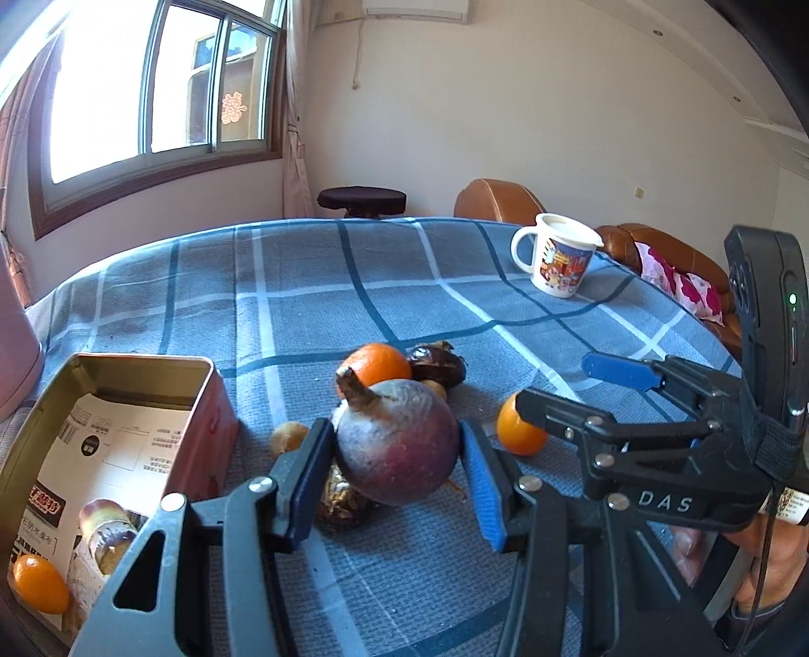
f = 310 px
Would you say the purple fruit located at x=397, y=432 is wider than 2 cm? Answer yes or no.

yes

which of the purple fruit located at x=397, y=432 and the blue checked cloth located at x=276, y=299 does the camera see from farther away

the blue checked cloth

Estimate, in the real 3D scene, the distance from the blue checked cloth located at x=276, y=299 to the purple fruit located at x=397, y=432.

roughly 23.8 cm

